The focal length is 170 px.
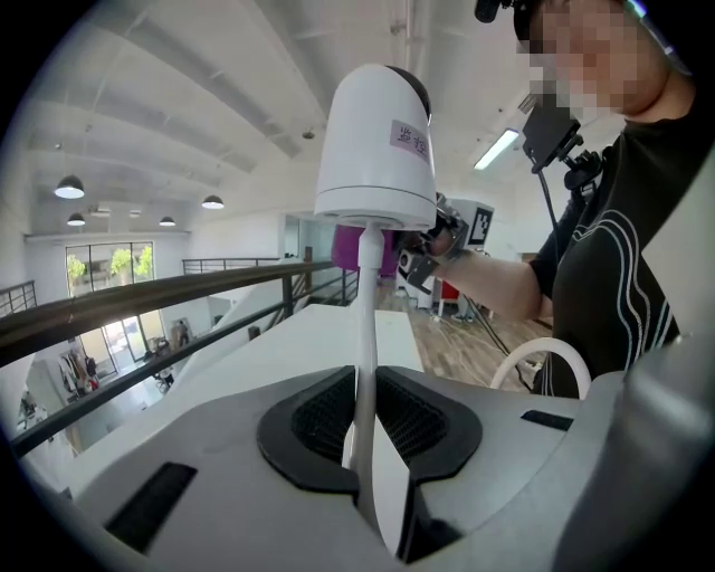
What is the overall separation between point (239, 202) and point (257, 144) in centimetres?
249.0

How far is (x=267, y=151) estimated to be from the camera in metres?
3.773

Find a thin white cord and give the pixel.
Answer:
(365, 334)

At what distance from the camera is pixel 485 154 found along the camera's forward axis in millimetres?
2189

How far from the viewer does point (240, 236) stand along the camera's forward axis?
5.415 m

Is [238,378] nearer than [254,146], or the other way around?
[238,378]

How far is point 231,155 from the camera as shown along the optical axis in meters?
3.538

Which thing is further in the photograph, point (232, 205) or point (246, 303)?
point (232, 205)

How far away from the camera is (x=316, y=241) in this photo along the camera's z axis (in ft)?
22.326

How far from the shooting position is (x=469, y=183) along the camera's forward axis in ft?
12.138

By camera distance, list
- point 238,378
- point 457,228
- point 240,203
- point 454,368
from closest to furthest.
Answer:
1. point 457,228
2. point 238,378
3. point 454,368
4. point 240,203

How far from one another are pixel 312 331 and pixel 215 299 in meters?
6.096

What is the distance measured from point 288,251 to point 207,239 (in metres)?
3.788

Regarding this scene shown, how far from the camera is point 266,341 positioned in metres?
0.644

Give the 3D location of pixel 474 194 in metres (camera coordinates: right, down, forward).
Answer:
(3.172, -2.413, 3.728)

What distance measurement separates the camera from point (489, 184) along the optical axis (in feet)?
11.662

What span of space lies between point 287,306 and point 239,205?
20.755ft

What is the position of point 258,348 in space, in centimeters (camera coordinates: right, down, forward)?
(-38.2, 25.0, 58.8)
